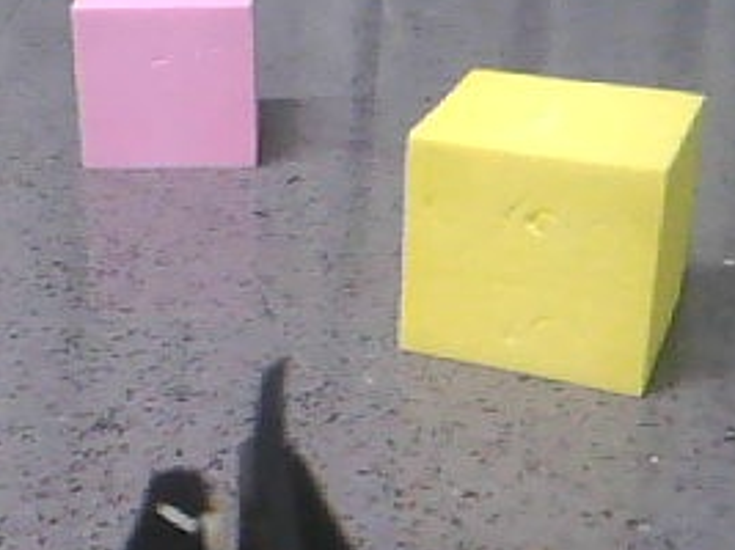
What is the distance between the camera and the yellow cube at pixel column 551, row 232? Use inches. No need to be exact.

13 inches

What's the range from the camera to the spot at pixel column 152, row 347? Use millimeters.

356 millimeters

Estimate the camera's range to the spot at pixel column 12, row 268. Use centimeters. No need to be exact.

40 centimeters

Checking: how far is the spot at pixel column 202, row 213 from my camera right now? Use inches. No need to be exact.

17 inches

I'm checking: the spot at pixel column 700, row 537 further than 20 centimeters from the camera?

yes

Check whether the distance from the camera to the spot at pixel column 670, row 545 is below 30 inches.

yes

